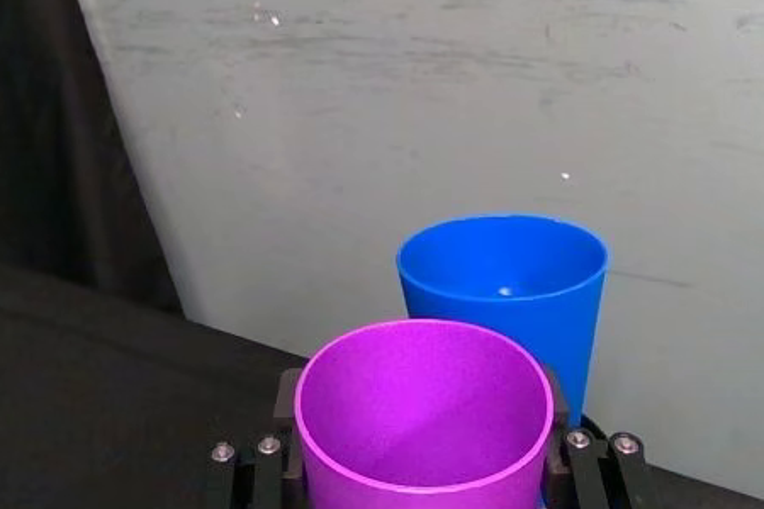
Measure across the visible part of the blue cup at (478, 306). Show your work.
Physical span ≈ 5.7 cm
Edges: (405, 294), (595, 326)
Span in the image = √((595 - 405)² + (326 - 294)²) = 193 px
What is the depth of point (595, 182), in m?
0.59
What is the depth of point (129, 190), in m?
0.90
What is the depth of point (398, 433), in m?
0.16
